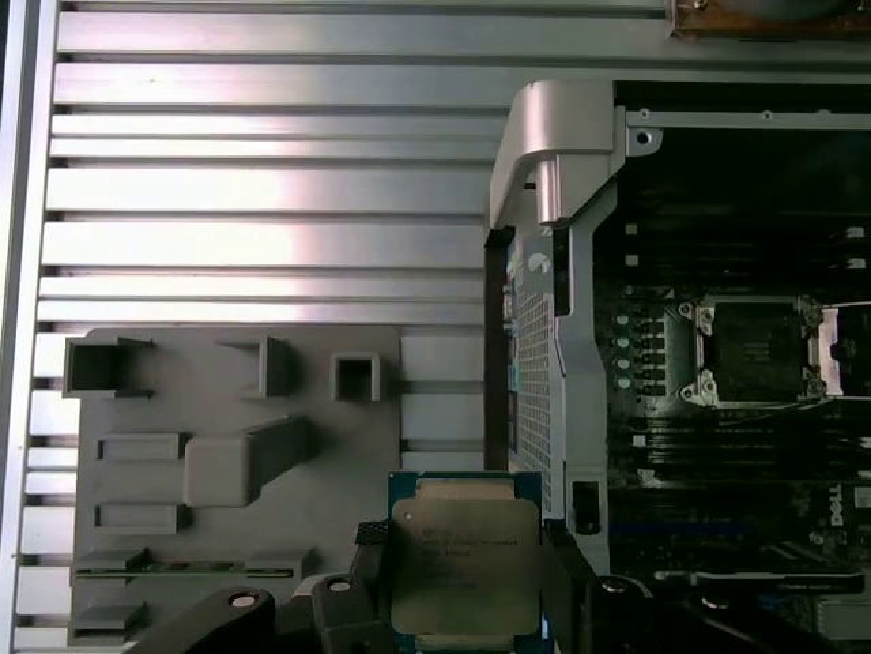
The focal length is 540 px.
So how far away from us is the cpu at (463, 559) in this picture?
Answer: around 152 millimetres
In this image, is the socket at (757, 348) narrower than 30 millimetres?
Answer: no
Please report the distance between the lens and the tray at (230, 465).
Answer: around 226 millimetres
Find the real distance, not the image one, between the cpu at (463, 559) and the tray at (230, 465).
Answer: around 120 millimetres
